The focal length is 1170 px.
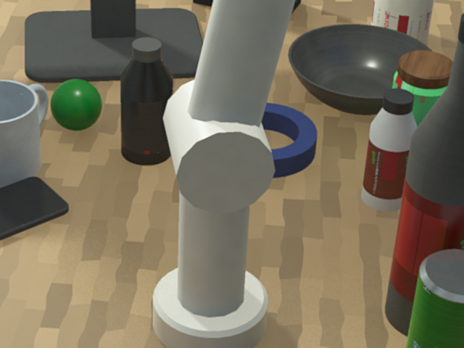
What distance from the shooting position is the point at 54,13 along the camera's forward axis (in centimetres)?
150.1

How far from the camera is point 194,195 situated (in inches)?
35.69

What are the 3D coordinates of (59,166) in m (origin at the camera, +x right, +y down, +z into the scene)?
(-0.182, -0.008, 1.237)

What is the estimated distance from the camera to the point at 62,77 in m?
1.373

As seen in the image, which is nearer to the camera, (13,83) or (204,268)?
(204,268)

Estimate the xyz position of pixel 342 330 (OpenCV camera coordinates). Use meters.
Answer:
(0.099, 0.140, 1.045)

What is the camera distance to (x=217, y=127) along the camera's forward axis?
2.893 feet

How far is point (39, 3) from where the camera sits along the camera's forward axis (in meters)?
1.545

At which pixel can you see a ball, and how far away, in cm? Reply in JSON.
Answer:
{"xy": [76, 104], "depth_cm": 125.7}

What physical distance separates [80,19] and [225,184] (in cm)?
64.9

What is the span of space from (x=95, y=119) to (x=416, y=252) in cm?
43.9

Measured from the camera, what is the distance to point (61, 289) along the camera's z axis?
1.074 meters

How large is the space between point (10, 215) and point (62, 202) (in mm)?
54

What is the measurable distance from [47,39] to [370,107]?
0.419 metres

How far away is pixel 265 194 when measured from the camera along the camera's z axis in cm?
121.1

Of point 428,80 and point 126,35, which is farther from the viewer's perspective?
point 126,35

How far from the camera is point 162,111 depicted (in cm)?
121.3

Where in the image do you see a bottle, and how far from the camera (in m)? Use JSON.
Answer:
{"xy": [145, 104], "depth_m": 1.201}

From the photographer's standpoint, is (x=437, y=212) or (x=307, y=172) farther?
(x=307, y=172)
